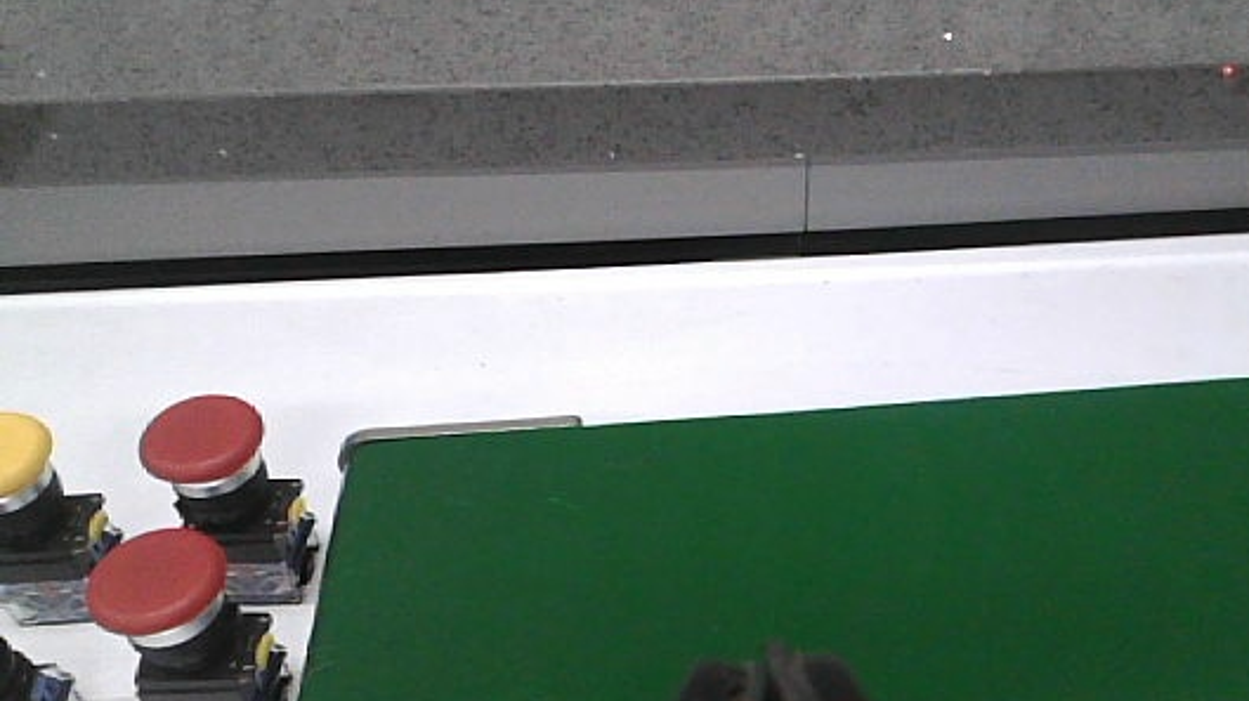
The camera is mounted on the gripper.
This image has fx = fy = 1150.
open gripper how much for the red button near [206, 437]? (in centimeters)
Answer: That'd be about 3.6 centimeters.
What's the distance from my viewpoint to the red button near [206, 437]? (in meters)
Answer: Estimated at 0.374 meters.
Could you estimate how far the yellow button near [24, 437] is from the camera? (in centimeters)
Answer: The depth is 37.3 centimeters.
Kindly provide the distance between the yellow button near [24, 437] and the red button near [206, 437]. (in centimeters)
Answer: Approximately 5.7 centimeters.
